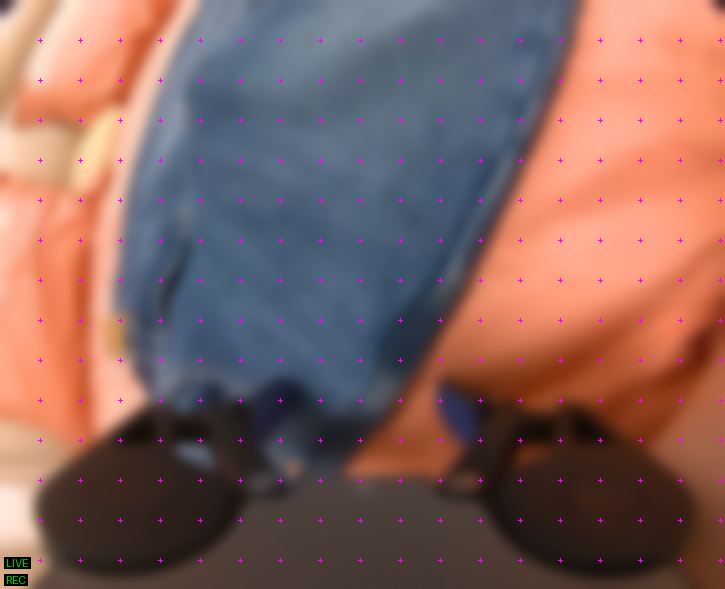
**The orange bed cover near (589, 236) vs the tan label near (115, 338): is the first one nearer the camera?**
Yes.

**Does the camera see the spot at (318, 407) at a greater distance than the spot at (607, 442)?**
Yes.

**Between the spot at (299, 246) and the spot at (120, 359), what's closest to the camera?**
spot at (299, 246)

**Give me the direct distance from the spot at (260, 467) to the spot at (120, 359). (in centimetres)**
35.8

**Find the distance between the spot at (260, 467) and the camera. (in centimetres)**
6.5

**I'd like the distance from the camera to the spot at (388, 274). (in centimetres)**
13.2

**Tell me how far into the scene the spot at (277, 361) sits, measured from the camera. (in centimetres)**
16.4

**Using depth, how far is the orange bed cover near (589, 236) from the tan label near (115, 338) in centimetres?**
42.2

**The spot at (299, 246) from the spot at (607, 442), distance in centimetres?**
14.3

